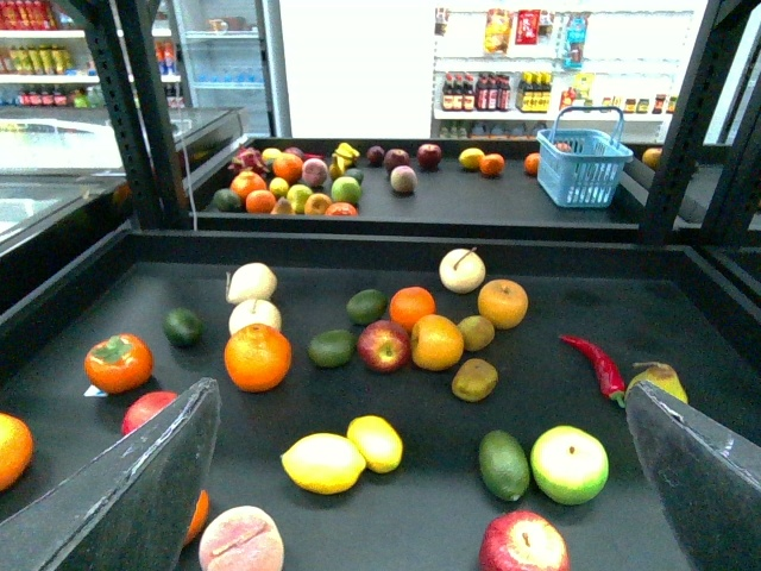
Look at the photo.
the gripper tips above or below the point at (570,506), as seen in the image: Above.
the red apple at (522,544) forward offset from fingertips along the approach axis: 186 mm.
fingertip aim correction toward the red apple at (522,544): Right 123 mm and down 353 mm.
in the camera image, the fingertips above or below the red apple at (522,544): Above.
